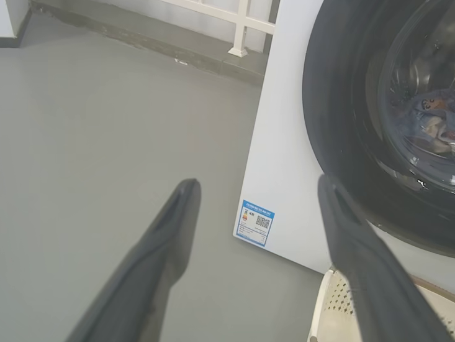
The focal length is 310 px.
**The blue label sticker near [255, 220] — how wide is it in reality?**
roughly 68 mm

**Find the distance between the blue label sticker near [255, 220] and the camera.**
roughly 605 mm

